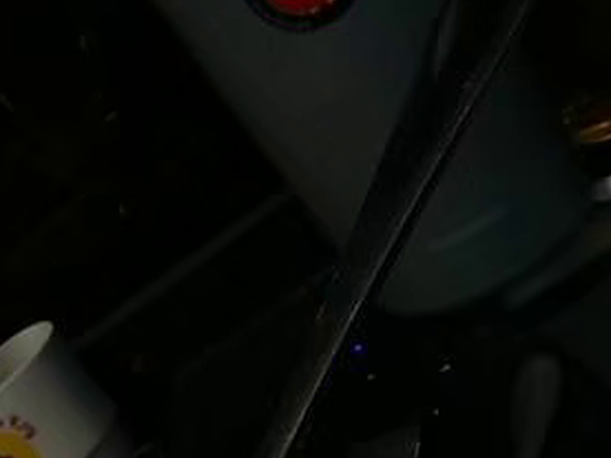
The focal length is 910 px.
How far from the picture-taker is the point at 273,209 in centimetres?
49.4

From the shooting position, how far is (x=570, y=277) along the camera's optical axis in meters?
0.412

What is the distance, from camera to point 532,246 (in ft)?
1.255

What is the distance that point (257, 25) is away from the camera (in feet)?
1.120

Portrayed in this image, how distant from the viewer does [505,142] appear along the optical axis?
1.233 feet

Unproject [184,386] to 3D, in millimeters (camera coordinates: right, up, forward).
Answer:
(-66, -87, 489)

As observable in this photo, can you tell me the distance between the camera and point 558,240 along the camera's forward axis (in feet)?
1.281

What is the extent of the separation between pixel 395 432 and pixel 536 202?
0.114 meters

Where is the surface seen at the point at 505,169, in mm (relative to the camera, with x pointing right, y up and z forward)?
(78, 23, 376)

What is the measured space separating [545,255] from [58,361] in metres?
0.227

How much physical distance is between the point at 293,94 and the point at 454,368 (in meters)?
0.122

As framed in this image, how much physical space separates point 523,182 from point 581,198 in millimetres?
33

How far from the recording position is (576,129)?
0.450 meters

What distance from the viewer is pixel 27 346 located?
460mm

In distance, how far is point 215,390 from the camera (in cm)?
46.3

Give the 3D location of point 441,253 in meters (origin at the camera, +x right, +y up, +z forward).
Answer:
(0.054, -0.011, 0.379)

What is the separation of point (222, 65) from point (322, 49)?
0.045 metres
